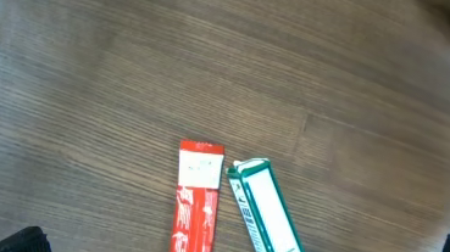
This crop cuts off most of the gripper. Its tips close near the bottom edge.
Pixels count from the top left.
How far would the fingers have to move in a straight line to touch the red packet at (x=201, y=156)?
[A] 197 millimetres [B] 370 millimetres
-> [A] 197 millimetres
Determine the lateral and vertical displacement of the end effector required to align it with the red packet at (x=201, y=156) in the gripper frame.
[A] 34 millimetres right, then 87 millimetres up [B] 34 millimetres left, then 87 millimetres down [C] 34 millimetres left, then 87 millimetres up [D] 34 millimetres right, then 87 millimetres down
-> [B] 34 millimetres left, then 87 millimetres down
